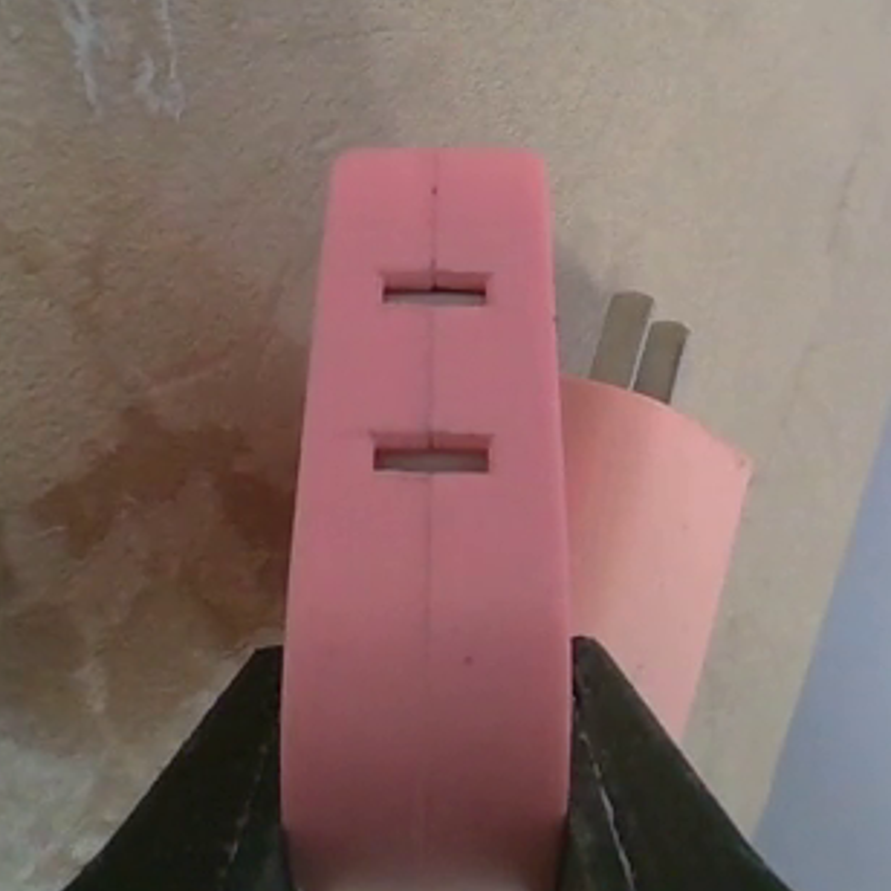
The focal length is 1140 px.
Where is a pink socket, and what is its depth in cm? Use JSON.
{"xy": [426, 689], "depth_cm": 6.3}
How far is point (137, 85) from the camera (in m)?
0.104
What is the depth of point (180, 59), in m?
0.107
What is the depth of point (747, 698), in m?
0.241
